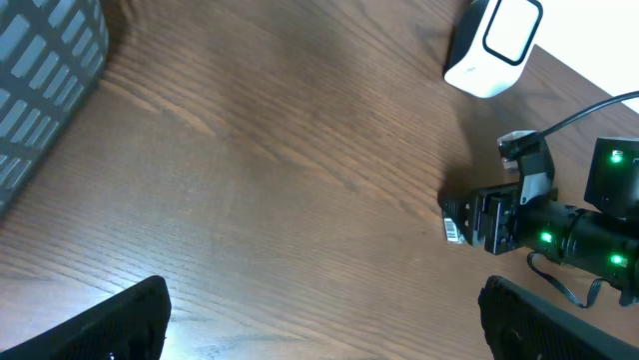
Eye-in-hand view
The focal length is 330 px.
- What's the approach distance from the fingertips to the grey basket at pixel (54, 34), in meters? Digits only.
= 0.149
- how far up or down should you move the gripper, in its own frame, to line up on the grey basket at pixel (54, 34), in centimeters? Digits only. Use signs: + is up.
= 6.6
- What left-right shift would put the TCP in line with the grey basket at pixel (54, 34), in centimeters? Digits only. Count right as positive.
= -16.6
